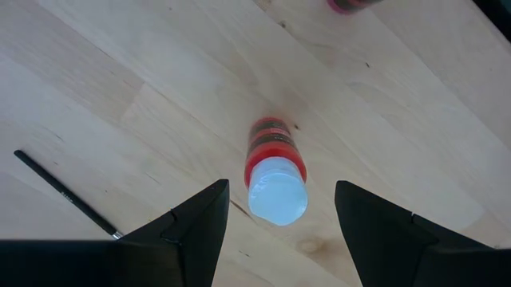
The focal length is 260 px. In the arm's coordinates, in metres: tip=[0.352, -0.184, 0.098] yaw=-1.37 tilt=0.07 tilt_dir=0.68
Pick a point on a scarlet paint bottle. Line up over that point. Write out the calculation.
Scarlet paint bottle: at (271, 171)
Going straight down, the gripper lands at: (281, 187)
Error right in the image ≈ -0.004 m
Error up in the image ≈ 0.006 m
Image right, in the arm's axes = (cos(yaw), sin(yaw)) = (cos(-1.37), sin(-1.37)) = (0.199, -0.980)
Image up, in the arm's axes = (-sin(yaw), cos(yaw)) = (0.980, 0.199)
Move = error right · image right + error up · image up = -0.004 · (0.199, -0.980) + 0.006 · (0.980, 0.199) = (0.005, 0.005) m
Goal = tip + move = (0.352, -0.184) + (0.005, 0.005) = (0.357, -0.179) m
Distance to move = √(0.005² + 0.005²) = 0.007 m
Lined up before moving (within 0.02 m)? 0.007 < 0.02, so yes
